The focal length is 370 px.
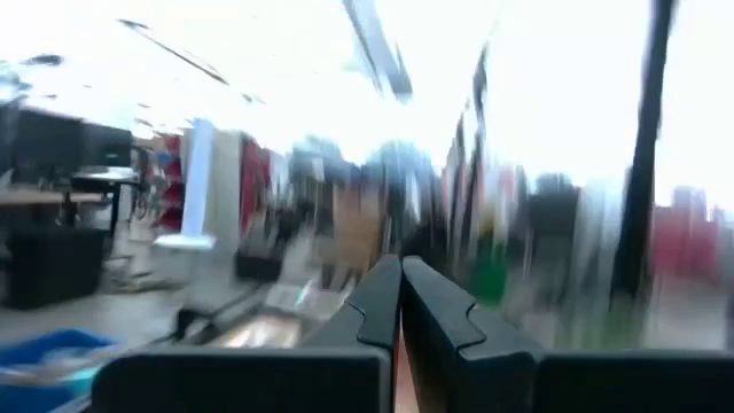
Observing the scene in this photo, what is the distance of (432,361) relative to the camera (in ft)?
0.239

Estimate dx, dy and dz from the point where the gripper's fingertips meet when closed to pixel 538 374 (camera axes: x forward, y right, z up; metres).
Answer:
(-0.072, 0.007, 0.002)

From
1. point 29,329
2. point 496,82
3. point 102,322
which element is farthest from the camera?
point 496,82

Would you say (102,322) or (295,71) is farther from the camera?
(295,71)

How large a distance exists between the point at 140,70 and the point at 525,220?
448.2 centimetres

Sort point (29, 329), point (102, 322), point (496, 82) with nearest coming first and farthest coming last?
point (29, 329), point (102, 322), point (496, 82)

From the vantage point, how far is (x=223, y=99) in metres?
4.313

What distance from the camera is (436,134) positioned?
3603 mm

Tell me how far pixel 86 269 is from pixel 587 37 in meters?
4.641

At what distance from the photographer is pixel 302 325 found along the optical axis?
2.618 feet

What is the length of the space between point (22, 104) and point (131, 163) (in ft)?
3.506

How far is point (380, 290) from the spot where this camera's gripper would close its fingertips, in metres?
0.031

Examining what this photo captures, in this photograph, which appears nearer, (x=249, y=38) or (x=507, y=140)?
(x=507, y=140)

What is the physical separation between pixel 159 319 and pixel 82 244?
96.4 centimetres

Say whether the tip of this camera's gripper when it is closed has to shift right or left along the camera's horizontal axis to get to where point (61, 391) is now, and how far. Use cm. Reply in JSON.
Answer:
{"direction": "left", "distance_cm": 130.4}

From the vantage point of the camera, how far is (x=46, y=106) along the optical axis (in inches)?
141.98

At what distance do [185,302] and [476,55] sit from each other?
3.516 meters

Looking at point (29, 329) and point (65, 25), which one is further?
point (65, 25)

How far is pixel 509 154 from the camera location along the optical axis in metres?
3.311

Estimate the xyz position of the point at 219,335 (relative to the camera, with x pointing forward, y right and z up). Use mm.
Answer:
(684, -277, -233)

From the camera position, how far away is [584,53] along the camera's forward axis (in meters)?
3.042

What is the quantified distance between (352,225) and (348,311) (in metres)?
2.218

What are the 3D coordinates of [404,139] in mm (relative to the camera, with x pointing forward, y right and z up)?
(3777, 354, 712)

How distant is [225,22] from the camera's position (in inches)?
157.81

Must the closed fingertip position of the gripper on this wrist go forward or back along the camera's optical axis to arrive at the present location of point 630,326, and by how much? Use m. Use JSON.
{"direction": "forward", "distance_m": 0.576}

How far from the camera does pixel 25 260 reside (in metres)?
2.750

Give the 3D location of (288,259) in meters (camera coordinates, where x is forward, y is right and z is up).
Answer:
(4.059, -0.883, -0.548)
